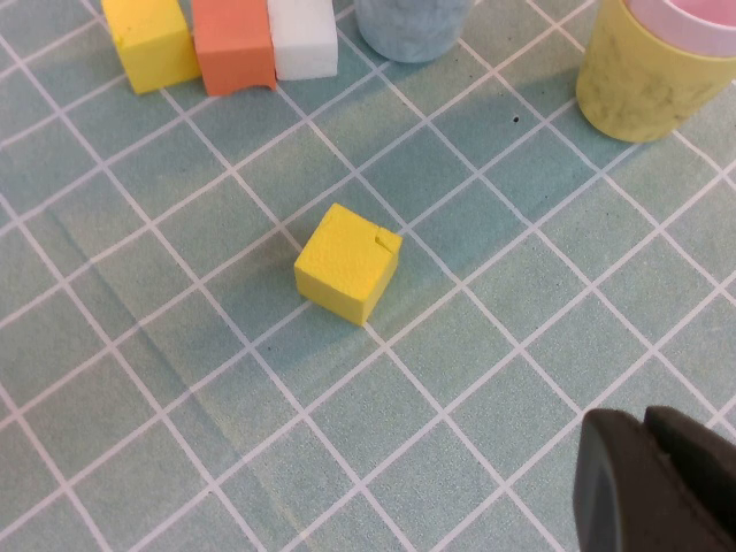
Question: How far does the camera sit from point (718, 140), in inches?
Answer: 15.2

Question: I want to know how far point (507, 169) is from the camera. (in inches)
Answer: 14.7

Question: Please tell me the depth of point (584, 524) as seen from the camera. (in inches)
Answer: 4.4

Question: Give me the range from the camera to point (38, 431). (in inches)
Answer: 12.4

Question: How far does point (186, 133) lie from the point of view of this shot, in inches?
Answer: 14.9

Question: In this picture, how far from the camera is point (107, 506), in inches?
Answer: 12.0

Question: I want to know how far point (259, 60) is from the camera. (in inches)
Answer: 14.3

